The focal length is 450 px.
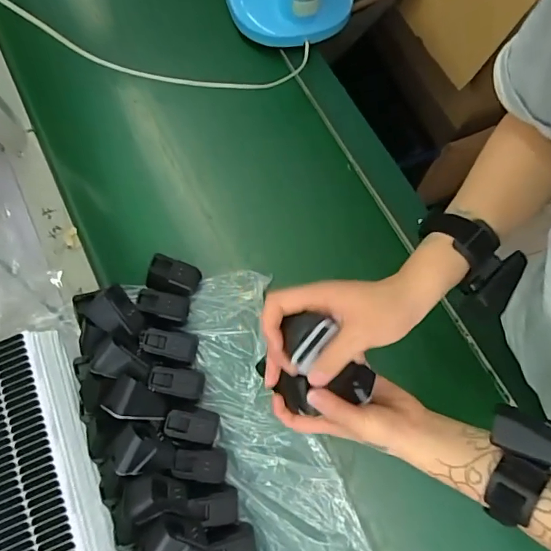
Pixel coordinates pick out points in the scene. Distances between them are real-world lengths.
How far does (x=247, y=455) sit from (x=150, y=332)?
19.2cm

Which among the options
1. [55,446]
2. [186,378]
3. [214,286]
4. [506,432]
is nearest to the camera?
[506,432]

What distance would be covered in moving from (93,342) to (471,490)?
43.0 centimetres

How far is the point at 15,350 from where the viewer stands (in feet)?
1.70

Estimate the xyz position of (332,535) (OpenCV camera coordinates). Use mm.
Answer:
(66, 300, 519)

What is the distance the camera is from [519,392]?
1.811 feet

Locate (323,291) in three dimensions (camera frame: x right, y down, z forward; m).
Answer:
(0.038, 0.013, 0.356)

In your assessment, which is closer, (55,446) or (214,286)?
(55,446)

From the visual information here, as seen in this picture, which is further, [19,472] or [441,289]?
[19,472]

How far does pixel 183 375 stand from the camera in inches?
21.73

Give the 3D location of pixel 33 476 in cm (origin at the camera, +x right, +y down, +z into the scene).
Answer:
(-25.7, 21.4, 47.7)

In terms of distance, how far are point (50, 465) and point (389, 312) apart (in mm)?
394

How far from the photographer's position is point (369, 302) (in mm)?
351

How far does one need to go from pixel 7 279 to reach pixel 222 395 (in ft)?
1.04

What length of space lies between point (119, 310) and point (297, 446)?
267 mm

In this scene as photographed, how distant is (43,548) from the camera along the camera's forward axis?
457mm

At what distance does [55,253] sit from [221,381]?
29.6 centimetres

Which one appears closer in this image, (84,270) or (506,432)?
(506,432)

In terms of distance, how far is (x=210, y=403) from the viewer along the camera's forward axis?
0.57 metres

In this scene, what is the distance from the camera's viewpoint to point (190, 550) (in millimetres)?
450

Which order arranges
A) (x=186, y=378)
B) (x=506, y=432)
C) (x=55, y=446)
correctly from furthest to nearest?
(x=186, y=378), (x=55, y=446), (x=506, y=432)

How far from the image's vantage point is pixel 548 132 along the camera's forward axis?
0.36 m

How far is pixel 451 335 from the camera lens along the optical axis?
0.63 meters
